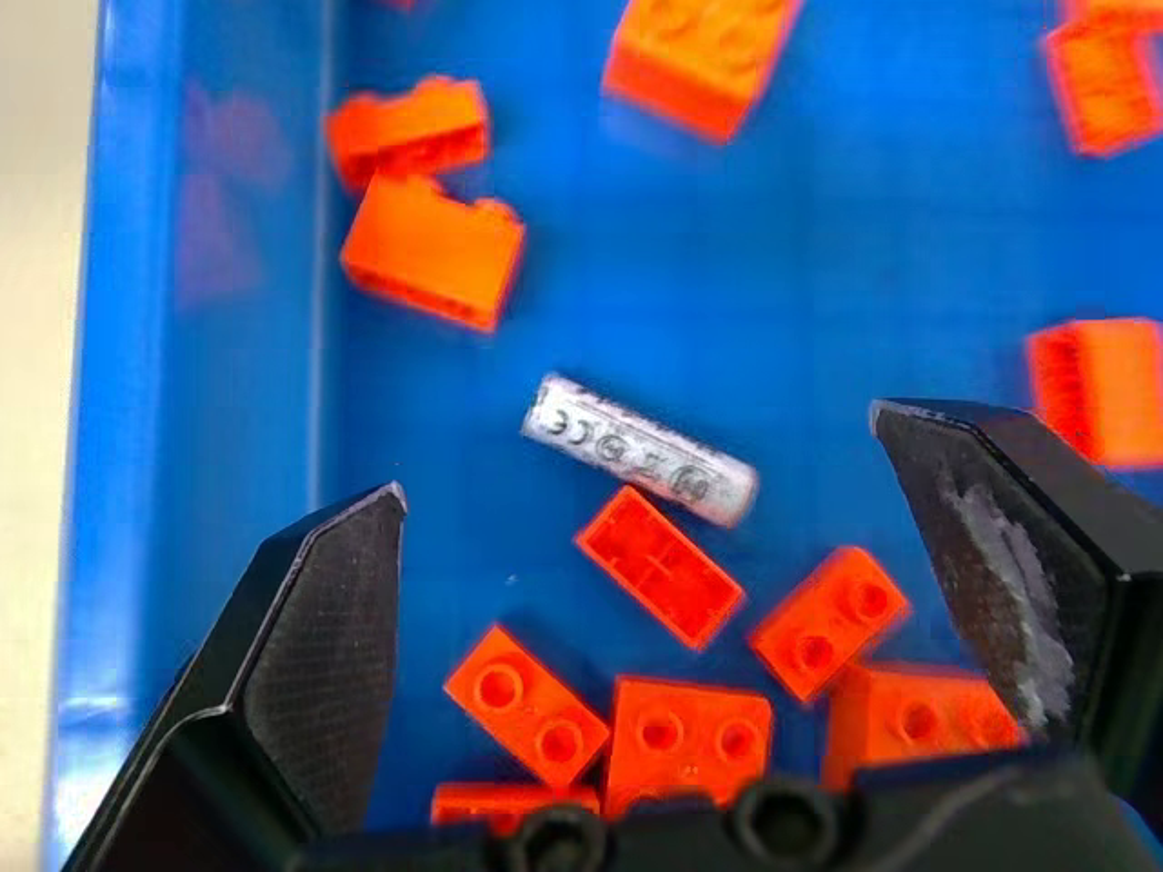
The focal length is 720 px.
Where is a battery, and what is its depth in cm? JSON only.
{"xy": [638, 451], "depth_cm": 14.3}
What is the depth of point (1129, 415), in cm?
15.1
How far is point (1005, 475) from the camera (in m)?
0.072
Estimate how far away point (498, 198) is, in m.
0.154
